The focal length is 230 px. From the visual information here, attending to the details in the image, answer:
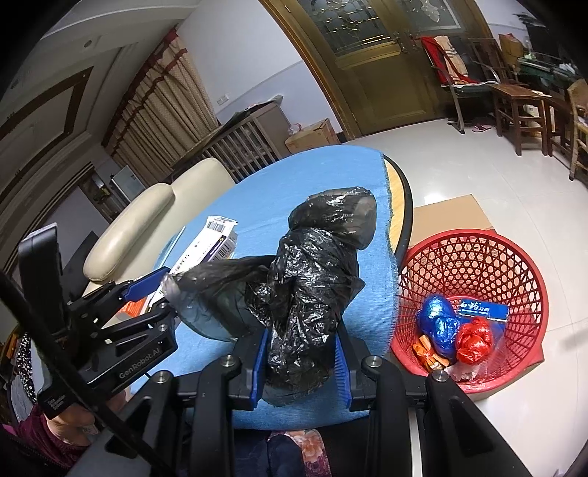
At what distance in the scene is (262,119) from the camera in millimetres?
2012

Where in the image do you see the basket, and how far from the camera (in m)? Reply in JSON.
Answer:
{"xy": [474, 312], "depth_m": 0.266}

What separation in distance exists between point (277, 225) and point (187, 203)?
0.707 metres

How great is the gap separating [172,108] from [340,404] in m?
3.764

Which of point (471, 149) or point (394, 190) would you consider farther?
point (471, 149)

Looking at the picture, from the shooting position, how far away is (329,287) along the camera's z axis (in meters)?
0.105

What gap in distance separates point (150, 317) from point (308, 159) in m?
0.688

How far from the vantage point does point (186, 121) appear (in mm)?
2606

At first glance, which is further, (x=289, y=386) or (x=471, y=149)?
(x=471, y=149)

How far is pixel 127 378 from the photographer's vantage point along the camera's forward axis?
0.093 meters

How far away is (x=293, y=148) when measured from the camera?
228.7 centimetres

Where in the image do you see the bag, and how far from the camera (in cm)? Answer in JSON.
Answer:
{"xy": [312, 286], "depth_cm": 10.4}

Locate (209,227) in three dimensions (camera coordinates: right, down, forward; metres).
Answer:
(-0.093, -0.032, 0.225)

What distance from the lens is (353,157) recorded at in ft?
1.772

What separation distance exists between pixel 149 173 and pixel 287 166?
4.071 metres

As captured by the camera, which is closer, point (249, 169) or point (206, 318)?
point (206, 318)

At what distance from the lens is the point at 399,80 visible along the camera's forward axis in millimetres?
1732

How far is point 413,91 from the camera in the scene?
5.830 ft

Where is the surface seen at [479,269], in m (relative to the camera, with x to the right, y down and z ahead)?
(0.311, 0.022, 0.292)
